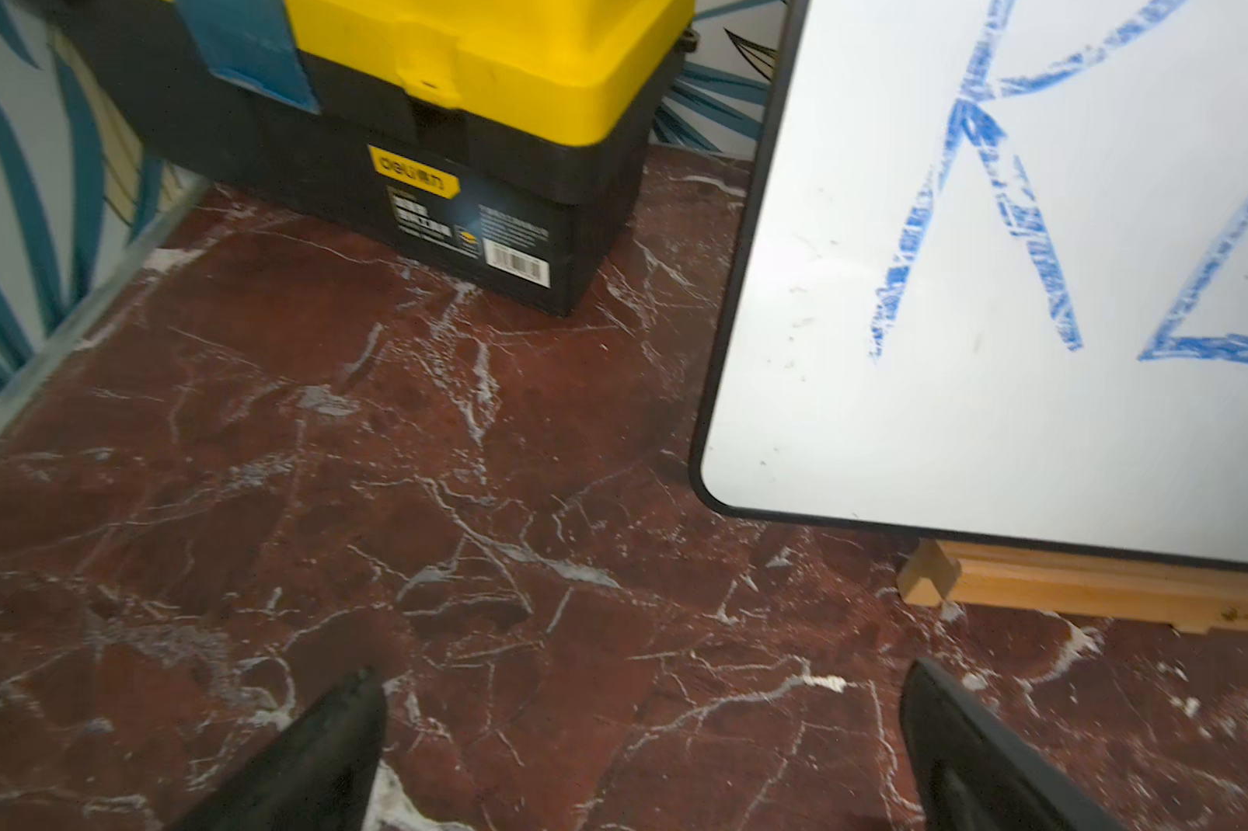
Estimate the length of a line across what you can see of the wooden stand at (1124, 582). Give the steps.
Physical span ≈ 2.6 cm
Edges: (1121, 618), (1127, 560)
Span in the image = sqrt((1127 - 1121)^2 + (618 - 560)^2) = 58 px
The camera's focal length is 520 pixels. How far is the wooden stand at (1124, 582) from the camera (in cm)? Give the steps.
Depth = focal length * physical span / span in the image = 520 * 2.6 / 58 = 23.3 cm
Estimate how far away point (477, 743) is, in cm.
21.7
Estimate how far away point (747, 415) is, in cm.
21.0
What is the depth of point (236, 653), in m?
0.221
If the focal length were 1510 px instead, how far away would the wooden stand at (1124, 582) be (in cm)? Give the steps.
Depth = focal length * physical span / span in the image = 1510 * 2.6 / 58 = 67.7 cm
